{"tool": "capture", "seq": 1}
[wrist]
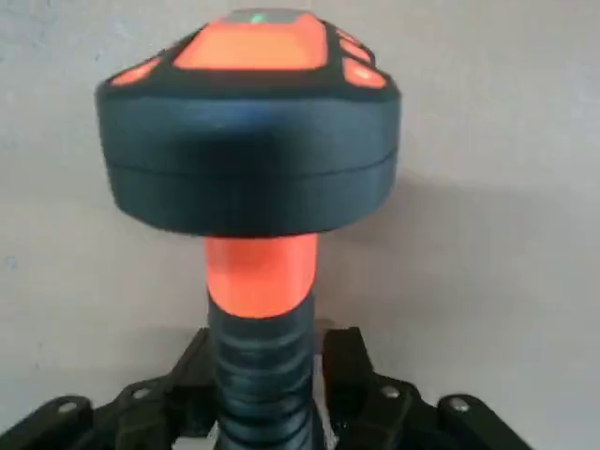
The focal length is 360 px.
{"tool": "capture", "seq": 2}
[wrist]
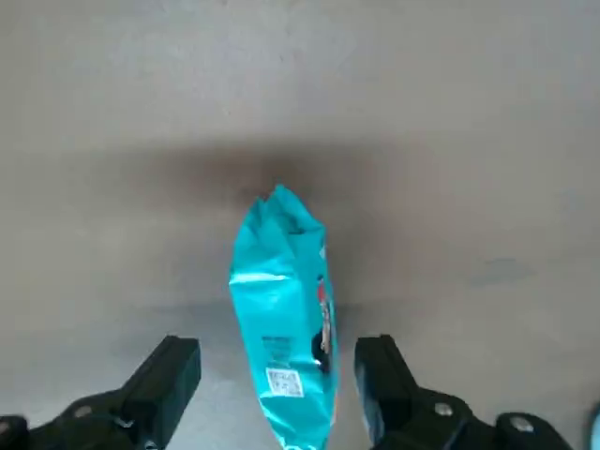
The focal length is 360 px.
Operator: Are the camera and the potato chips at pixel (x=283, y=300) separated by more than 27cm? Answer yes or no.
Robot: no
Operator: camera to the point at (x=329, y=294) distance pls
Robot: Its depth is about 17.5cm.
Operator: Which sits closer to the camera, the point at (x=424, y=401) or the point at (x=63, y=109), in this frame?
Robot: It's the point at (x=424, y=401).
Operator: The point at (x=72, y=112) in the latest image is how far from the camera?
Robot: Looks like 15.5cm.
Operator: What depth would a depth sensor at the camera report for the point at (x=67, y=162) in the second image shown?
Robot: 16.0cm from the camera.
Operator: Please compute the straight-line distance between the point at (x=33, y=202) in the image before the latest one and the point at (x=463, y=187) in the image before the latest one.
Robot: approx 19.0cm
